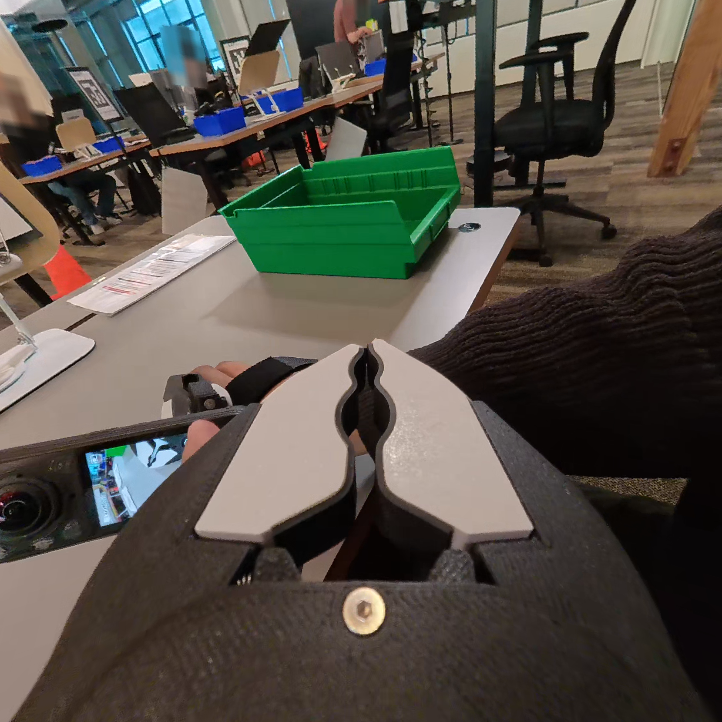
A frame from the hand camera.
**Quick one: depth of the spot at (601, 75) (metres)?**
1.299 m

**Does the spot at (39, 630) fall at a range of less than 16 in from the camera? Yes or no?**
yes

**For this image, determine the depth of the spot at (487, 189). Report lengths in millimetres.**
1657 mm

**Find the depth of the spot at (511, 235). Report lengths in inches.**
19.8 in

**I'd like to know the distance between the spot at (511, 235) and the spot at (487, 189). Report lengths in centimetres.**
136.3 cm

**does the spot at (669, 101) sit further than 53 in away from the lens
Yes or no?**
yes

